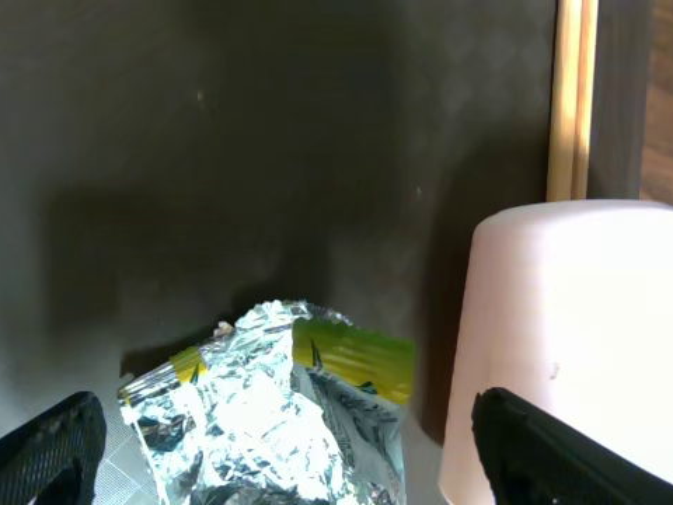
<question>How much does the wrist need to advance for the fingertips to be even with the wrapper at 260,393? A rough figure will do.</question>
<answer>0.03 m</answer>
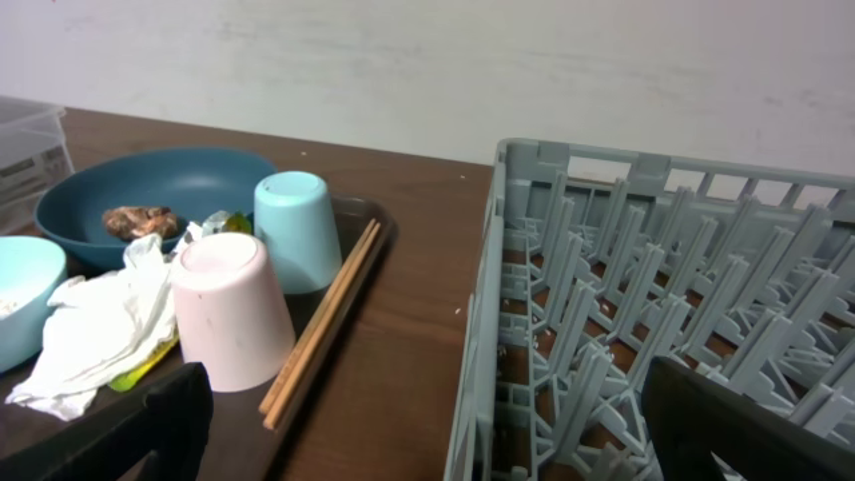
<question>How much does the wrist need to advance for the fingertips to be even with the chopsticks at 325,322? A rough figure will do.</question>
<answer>0.19 m</answer>
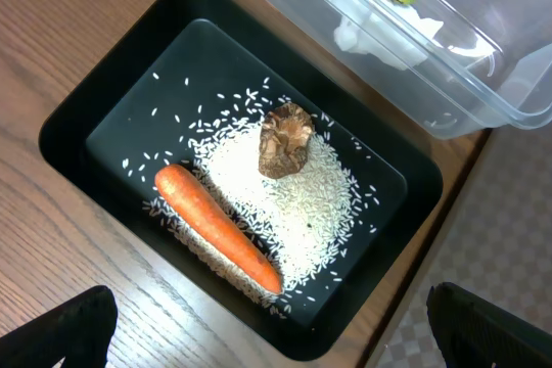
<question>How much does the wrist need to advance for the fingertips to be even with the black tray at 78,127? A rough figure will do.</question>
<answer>0.19 m</answer>
